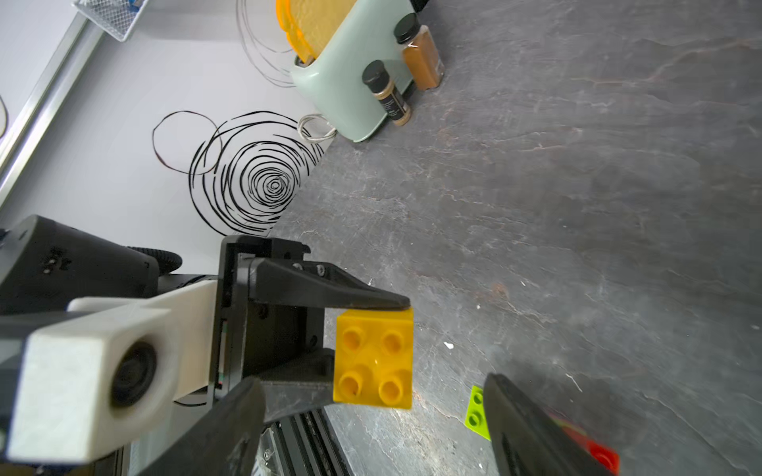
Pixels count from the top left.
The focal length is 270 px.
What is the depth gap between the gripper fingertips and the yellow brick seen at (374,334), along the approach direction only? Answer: 0.020 m
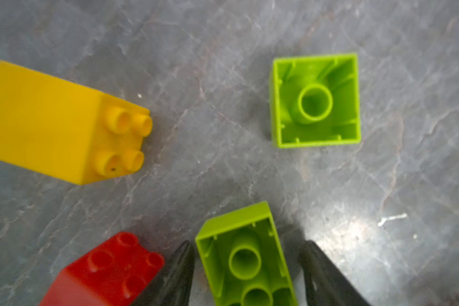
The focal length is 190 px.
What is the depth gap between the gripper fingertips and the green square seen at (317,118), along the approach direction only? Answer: 0.009 m
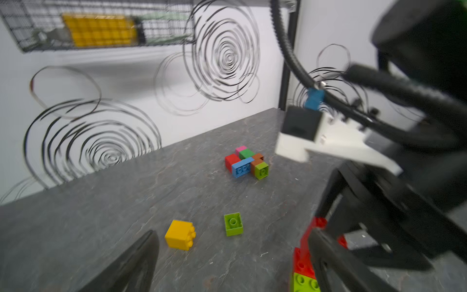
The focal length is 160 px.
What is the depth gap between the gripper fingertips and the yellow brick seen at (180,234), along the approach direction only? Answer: 0.125 m
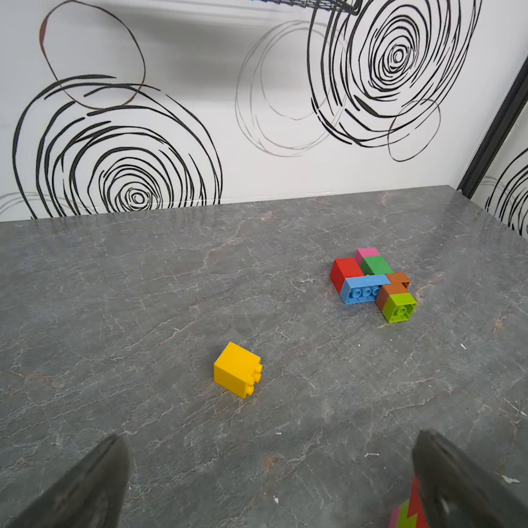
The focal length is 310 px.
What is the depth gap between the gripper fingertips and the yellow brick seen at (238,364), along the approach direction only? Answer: 0.185 m
